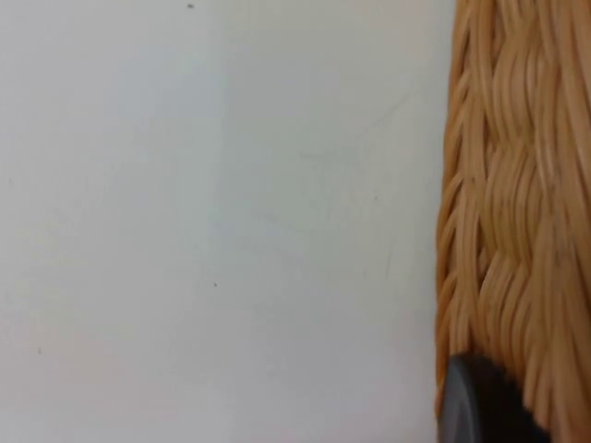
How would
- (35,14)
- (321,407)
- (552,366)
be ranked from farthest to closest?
1. (321,407)
2. (35,14)
3. (552,366)

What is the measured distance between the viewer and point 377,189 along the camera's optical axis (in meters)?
0.156

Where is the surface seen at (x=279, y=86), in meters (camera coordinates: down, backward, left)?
(-0.038, -0.147, 0.005)

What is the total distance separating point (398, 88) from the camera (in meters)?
0.154

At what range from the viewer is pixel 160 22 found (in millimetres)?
139

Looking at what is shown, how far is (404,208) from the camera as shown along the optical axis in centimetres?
15.8

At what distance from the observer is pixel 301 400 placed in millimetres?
157

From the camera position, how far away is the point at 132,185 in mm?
138

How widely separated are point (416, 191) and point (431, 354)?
0.158 feet

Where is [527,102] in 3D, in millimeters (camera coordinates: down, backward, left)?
(-22, -97, -39)

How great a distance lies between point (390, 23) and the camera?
0.497 feet

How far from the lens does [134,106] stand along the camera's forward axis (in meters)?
0.138

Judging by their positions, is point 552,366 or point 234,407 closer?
point 552,366

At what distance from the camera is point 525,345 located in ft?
0.318

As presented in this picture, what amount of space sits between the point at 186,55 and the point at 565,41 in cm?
8.8

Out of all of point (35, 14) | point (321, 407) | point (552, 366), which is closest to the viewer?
point (552, 366)

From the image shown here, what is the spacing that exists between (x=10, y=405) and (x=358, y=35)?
0.127m

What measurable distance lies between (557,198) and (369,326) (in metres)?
0.080

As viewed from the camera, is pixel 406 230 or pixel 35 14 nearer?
pixel 35 14

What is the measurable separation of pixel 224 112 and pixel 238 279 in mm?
43

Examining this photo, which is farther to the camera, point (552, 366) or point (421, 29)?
point (421, 29)

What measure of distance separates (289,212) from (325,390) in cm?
5.1

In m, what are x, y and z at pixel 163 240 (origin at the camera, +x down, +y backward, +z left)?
(0.002, -0.141, 0.034)
